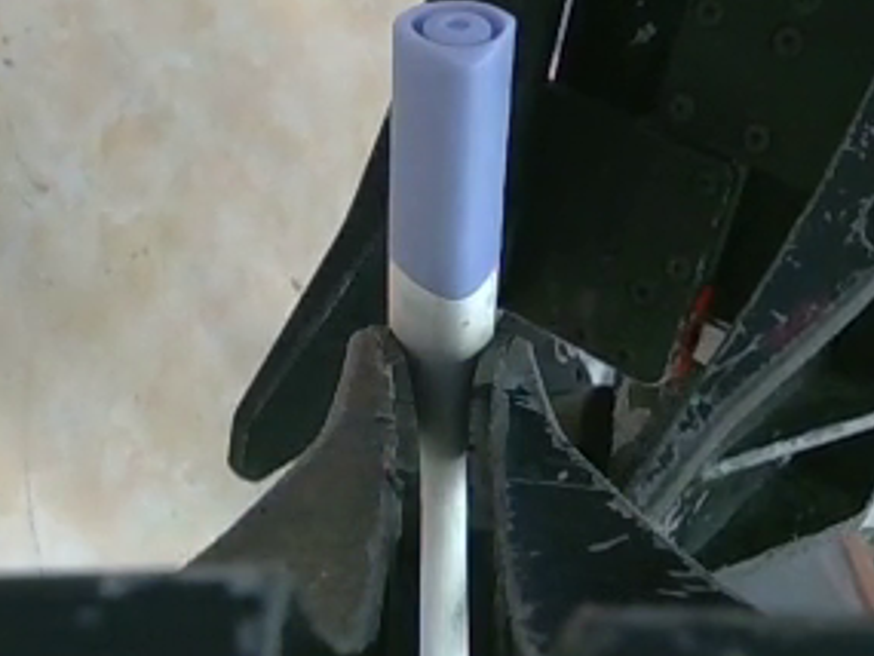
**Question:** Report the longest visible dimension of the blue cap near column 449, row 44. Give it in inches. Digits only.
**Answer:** 1.2

